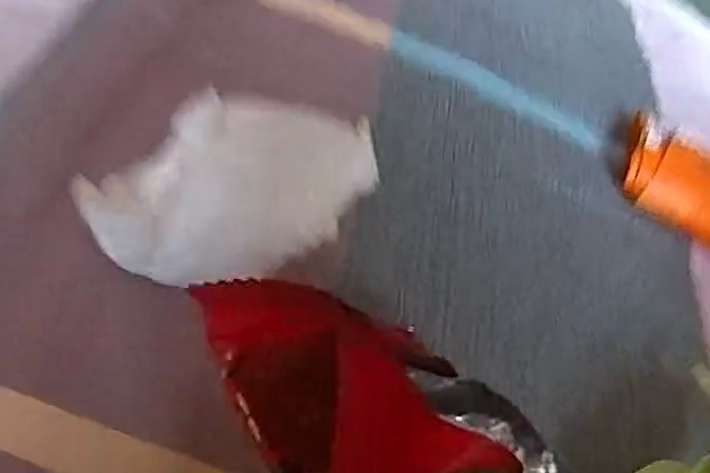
**To reach the red foil snack wrapper, does the crumpled white tissue need to go left or right, judging by the image?
1: right 2: left**
1: right

**Does the crumpled white tissue measure less than 5 inches in width?
1: Yes 2: No**
1: Yes

**Image-space vertical direction needed to move the crumpled white tissue onto the red foil snack wrapper: up or down?
1: down 2: up**
1: down

**Which way, closer to the camera or farther from it, must the crumpled white tissue be carried to arrive at the red foil snack wrapper?
1: closer 2: farther**
1: closer

